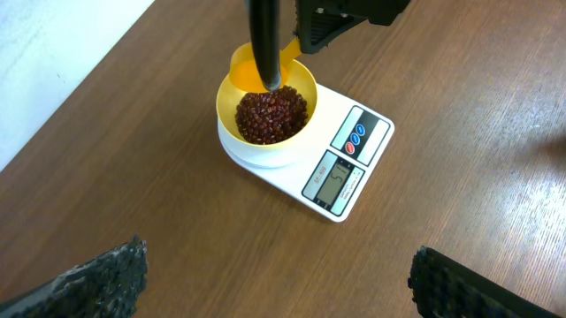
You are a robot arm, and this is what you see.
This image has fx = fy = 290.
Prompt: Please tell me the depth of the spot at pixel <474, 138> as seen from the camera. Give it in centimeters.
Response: 37.3 cm.

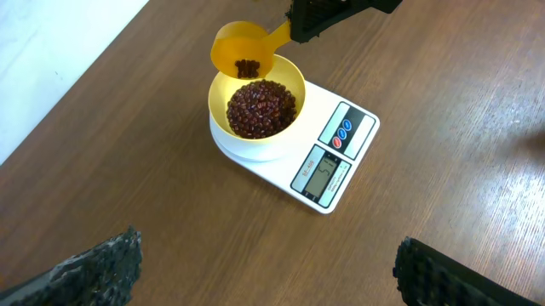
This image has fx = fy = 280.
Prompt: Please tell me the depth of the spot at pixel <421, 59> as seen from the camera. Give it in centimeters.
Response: 41.5 cm.

